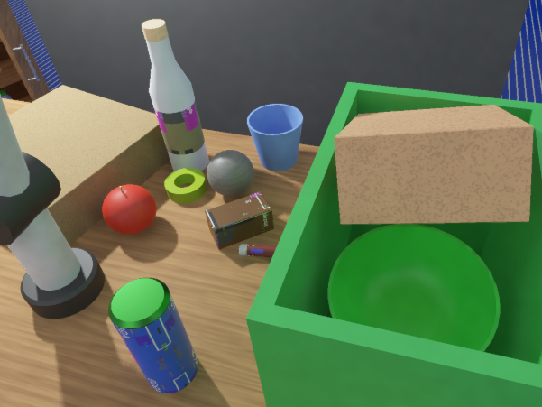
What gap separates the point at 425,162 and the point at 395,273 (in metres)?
0.151

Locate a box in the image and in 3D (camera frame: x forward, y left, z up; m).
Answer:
(435, 167), at (0.317, -0.117, 0.026)

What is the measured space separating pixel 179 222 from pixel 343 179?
37.8cm

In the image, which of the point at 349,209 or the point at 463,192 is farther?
the point at 349,209

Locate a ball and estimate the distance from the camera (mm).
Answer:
[230,172], 649 mm

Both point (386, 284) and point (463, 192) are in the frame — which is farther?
point (386, 284)

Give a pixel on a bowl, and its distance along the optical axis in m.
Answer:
(416, 286), 0.426 m

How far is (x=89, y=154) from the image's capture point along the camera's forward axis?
68.1 centimetres

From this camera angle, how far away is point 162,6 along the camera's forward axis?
42.56 inches

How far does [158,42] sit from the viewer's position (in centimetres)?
60.9

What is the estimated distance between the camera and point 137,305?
40.7 centimetres

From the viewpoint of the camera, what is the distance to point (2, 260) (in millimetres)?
646

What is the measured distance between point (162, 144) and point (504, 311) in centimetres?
55.2

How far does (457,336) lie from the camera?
1.256 feet

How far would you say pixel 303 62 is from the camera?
1048 millimetres

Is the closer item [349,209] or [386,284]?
[349,209]

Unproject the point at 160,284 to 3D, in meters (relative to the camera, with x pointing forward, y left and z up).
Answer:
(0.421, 0.098, -0.073)

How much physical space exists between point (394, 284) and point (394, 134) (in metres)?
0.172

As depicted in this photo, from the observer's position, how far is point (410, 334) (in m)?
0.399

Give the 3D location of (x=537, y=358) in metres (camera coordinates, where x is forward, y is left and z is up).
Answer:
(0.294, -0.179, -0.105)
